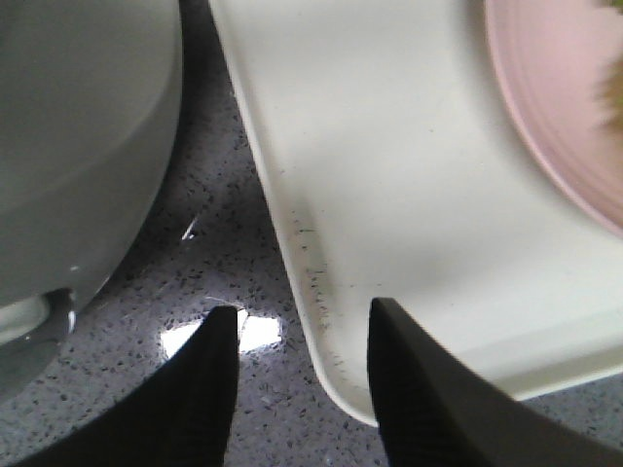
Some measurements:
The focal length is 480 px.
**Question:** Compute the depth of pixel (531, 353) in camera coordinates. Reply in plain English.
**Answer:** That's 19.4 cm.

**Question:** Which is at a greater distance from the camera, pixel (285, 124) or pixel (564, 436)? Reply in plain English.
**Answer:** Pixel (285, 124) is deeper.

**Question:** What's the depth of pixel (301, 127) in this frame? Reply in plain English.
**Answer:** The depth is 19.4 cm.

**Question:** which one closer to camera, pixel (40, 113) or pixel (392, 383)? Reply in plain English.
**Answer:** That's pixel (392, 383).

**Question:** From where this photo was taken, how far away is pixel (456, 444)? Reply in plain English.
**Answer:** 6.3 cm from the camera.

